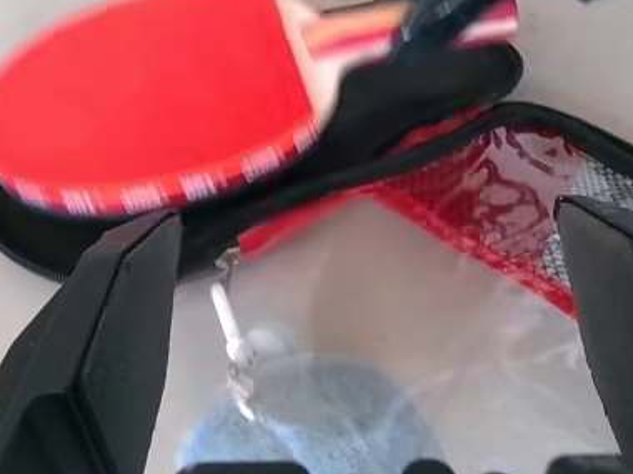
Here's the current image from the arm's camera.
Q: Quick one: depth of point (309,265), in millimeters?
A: Close to 296 mm.
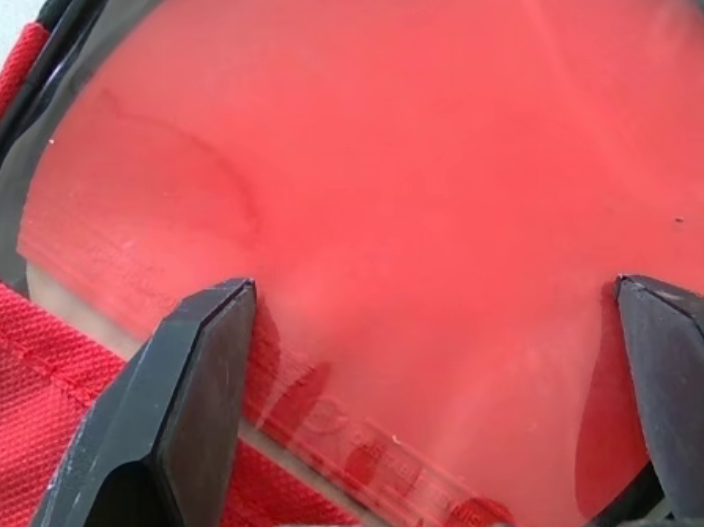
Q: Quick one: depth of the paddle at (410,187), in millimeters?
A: Close to 136 mm.
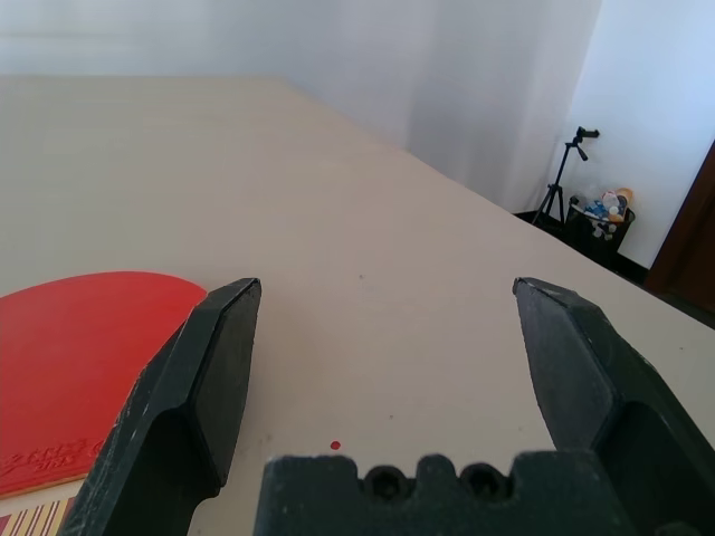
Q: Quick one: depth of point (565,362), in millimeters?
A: Close to 91 mm.
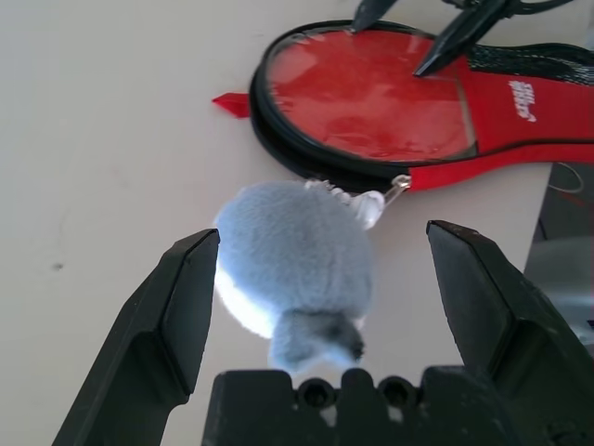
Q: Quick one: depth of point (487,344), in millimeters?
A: Close to 83 mm.
